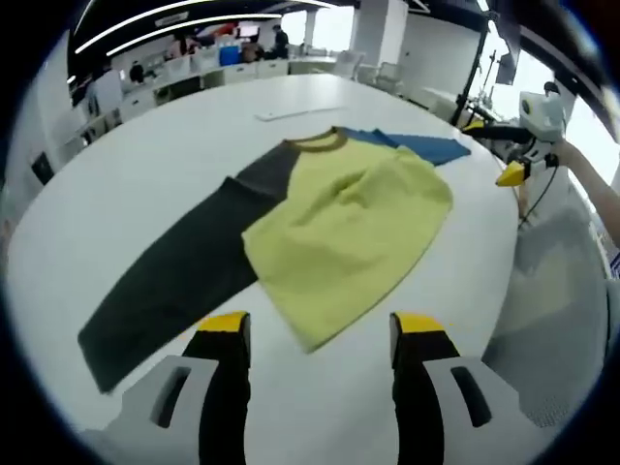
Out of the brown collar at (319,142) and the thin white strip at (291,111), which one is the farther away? the thin white strip
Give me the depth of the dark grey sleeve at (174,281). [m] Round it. 0.16 m
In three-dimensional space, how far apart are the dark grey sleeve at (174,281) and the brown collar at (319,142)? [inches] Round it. 13 in
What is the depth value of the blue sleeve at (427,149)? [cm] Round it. 42 cm
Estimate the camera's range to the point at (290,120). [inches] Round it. 17 in
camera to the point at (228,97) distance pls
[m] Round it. 0.57 m
